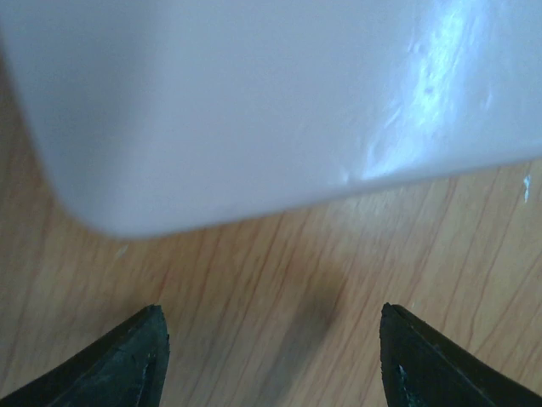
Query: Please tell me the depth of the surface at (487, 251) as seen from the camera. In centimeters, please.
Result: 11.6 cm.
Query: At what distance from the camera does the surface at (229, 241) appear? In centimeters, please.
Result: 9.9 cm.
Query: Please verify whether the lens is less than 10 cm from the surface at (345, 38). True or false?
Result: True.
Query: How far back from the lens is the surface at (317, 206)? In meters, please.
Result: 0.102 m.
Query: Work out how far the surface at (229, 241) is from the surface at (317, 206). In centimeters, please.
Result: 2.9 cm.
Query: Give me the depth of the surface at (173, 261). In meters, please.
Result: 0.097 m.
